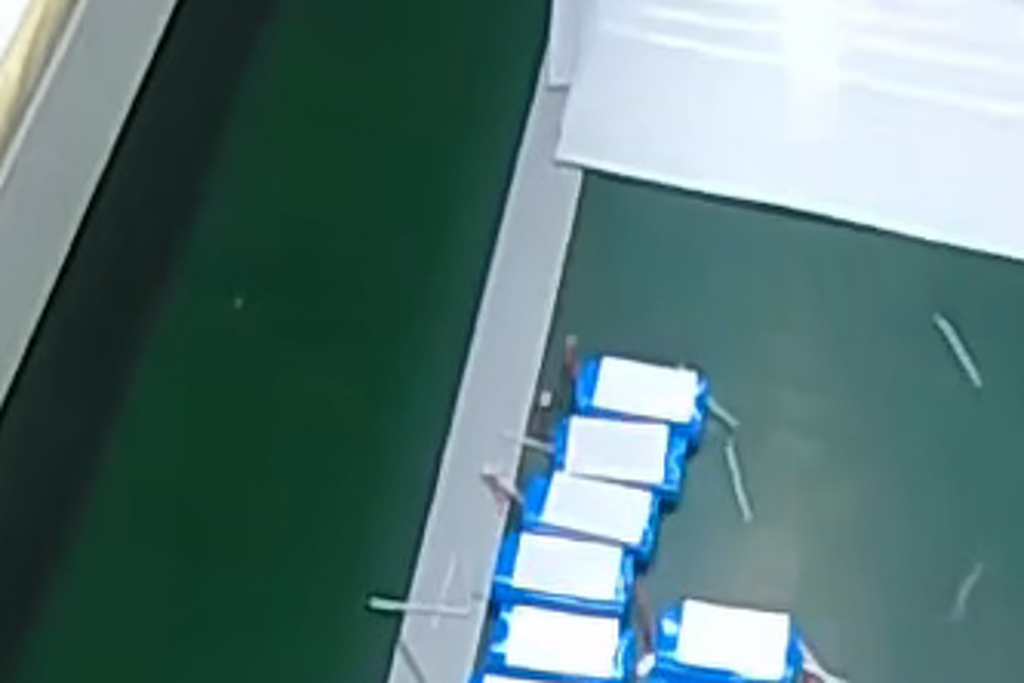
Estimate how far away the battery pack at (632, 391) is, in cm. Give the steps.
Opposite edges: (575, 380), (705, 398)
Physical size ~ 6.9 cm
Size in the image = sqrt((705 - 575)**2 + (398 - 380)**2) = 131 px
Focal length ~ 1720 px
Depth = focal length * physical size / size in the image = 1720 * 6.9 / 131 = 90.6 cm
